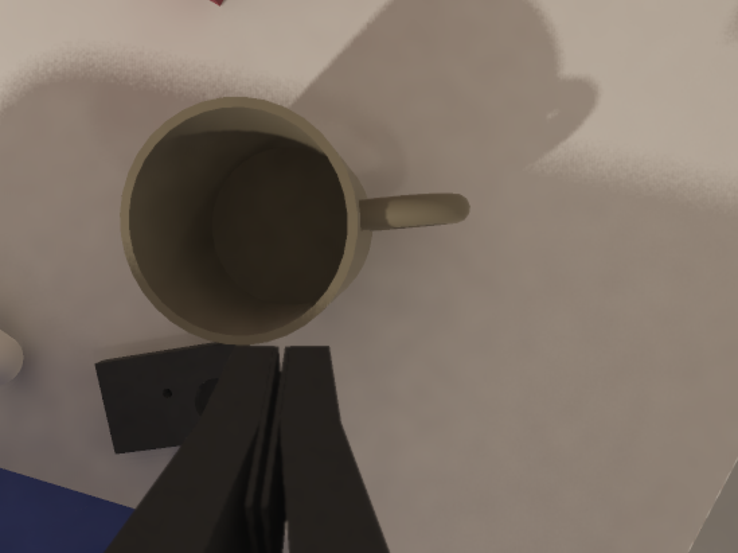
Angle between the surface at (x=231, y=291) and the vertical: 0 deg
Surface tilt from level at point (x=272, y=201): 0 deg
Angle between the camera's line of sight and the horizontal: 84 deg
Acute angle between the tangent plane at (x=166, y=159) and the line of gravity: 0 deg
